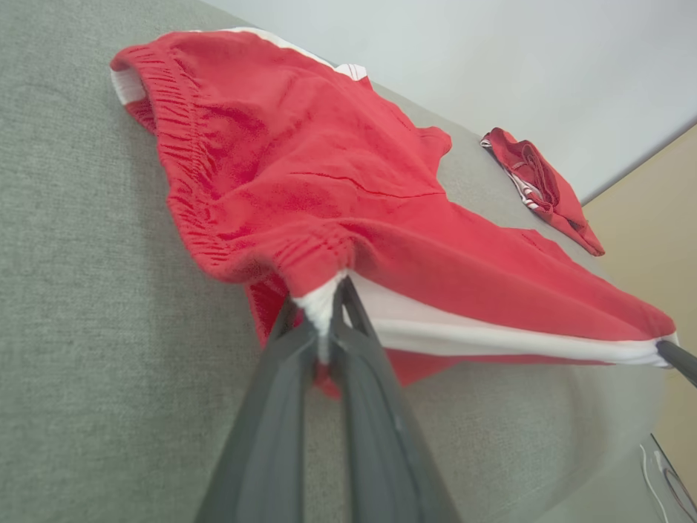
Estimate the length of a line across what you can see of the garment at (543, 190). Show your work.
True size ≈ 25.3 cm
Edges: (490, 132), (601, 254)
Size in the image = √((601 - 490)² + (254 - 132)²) = 165 px
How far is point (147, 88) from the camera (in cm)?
16.1
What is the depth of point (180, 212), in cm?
14.6
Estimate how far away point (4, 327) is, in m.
0.112
